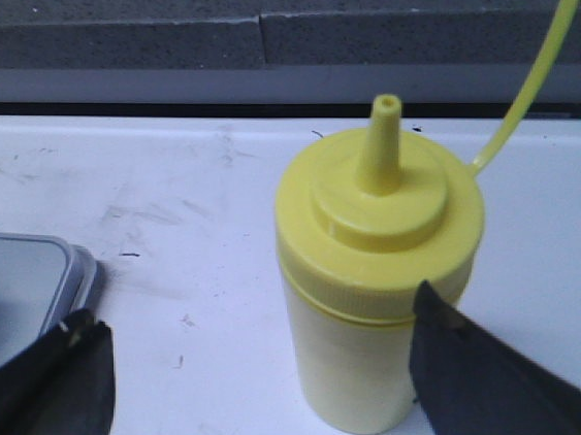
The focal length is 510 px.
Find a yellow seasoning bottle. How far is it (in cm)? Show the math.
Position in the image: (380, 211)
Edge pixels: (276, 221), (455, 301)
Size in pixels = sqrt((455 - 276)^2 + (301 - 221)^2) = 196 px
Actual size ≈ 5.5 cm
Distance = focal length * actual size / size in pixels = 510 * 5.5 / 196 = 14.3 cm
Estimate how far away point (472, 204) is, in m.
0.143
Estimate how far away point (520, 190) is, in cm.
33.9
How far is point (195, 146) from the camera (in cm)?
40.0
